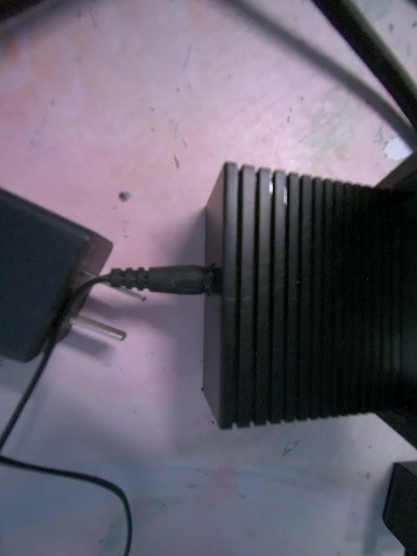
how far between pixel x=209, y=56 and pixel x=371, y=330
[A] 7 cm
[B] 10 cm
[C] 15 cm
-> [B] 10 cm
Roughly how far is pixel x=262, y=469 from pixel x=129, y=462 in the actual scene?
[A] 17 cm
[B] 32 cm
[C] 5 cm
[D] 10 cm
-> [C] 5 cm
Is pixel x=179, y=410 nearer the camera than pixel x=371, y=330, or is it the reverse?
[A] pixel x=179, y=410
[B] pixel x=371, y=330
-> [B] pixel x=371, y=330
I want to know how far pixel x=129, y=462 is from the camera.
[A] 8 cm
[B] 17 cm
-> [A] 8 cm
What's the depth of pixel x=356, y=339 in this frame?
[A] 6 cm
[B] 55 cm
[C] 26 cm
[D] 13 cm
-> [A] 6 cm
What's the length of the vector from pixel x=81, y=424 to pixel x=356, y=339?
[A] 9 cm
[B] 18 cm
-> [A] 9 cm
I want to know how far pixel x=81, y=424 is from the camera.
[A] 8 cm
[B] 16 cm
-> [A] 8 cm
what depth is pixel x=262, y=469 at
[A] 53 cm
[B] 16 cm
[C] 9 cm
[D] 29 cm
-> [C] 9 cm
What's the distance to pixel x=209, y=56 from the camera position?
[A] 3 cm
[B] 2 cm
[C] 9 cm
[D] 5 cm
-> [C] 9 cm
